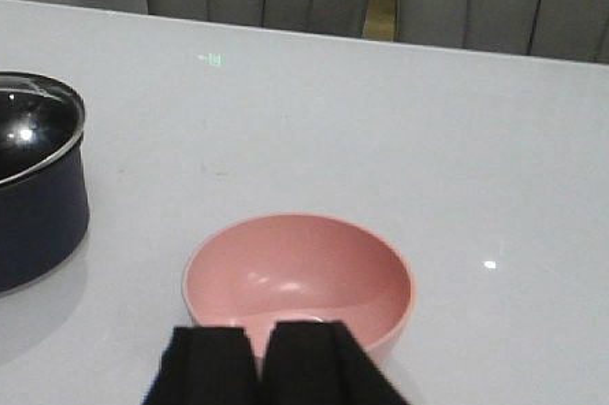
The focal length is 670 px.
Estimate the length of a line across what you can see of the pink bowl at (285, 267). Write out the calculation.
Actual size ≈ 13.1 cm
Edge pixels: (184, 282), (413, 290)
Apparent size = √((413 - 184)² + (290 - 282)²) = 229 px
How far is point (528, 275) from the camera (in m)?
0.482
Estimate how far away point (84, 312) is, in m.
0.453
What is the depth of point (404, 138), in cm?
66.4
